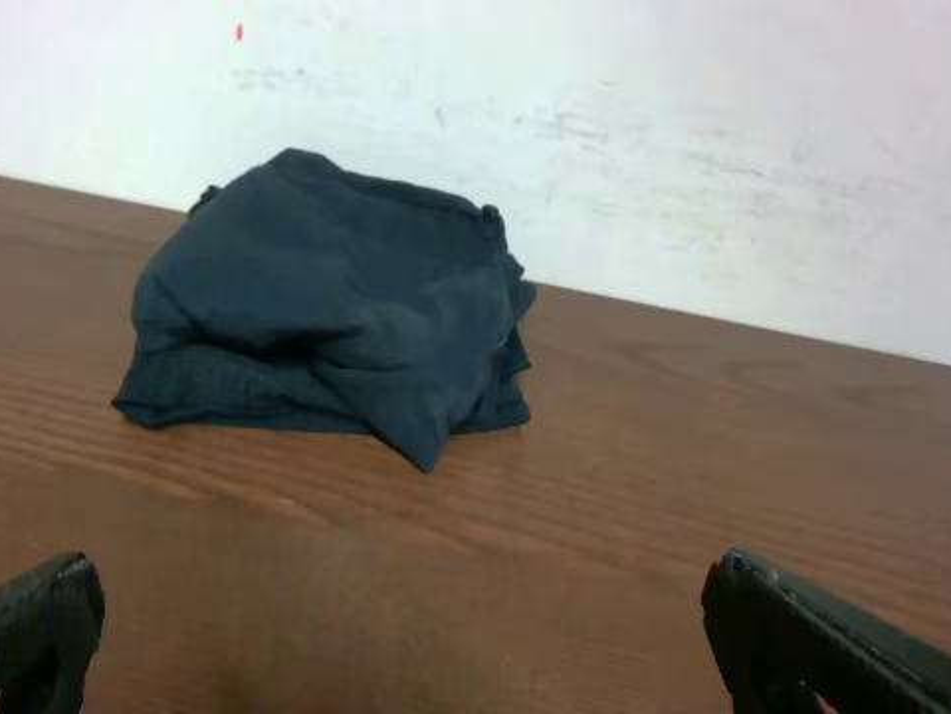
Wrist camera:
Along the approach direction, how far must the gripper still advance to reach the black fabric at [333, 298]? Answer in a sentence.
Along the tool axis, the black fabric sits beyond the tool tip by 25.4 centimeters.

Is the black fabric positioned to the left or right of the gripper in this frame? Answer in a sentence.
In the photo, the black fabric is found to the left of the gripper.

